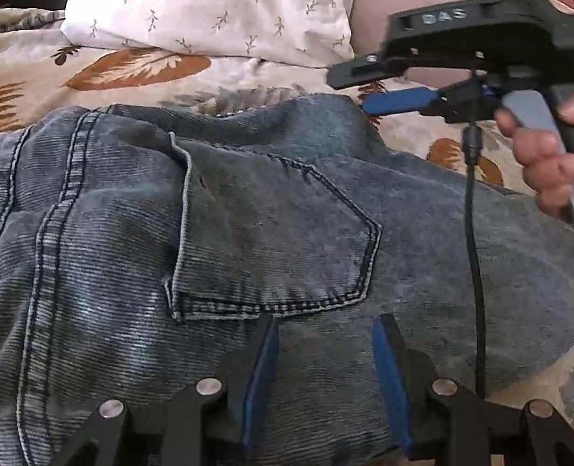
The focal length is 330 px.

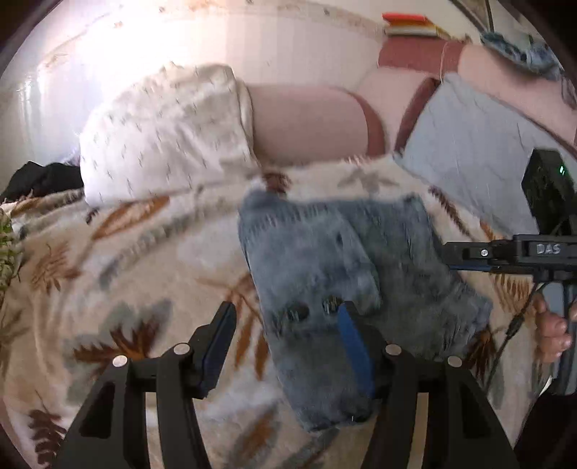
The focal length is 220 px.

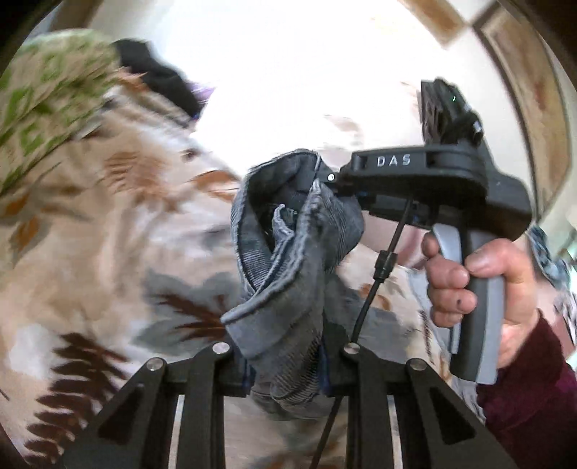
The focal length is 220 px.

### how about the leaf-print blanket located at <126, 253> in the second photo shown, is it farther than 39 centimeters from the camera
No

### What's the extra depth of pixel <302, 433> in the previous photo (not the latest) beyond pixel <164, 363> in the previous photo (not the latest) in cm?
About 5.4 centimeters

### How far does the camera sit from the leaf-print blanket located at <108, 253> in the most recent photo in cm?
About 14.9 centimeters

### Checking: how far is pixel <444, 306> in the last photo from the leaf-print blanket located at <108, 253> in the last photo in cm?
About 25.5 centimeters

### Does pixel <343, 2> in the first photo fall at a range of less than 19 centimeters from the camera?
No

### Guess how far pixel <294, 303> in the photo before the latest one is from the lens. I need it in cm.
About 15.3 centimeters

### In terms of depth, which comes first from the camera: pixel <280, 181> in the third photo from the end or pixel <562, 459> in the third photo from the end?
Pixel <562, 459> in the third photo from the end

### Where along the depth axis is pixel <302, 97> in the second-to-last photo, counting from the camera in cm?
About 48.7 centimeters

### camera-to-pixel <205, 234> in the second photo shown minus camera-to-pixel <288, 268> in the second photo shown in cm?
About 11.1 centimeters

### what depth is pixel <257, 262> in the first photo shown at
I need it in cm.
About 14.3 centimeters

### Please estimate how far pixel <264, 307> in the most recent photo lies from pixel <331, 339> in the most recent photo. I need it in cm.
About 3.5 centimeters

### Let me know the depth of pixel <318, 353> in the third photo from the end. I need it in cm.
About 13.0 centimeters

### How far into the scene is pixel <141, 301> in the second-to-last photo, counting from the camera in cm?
About 19.4 centimeters

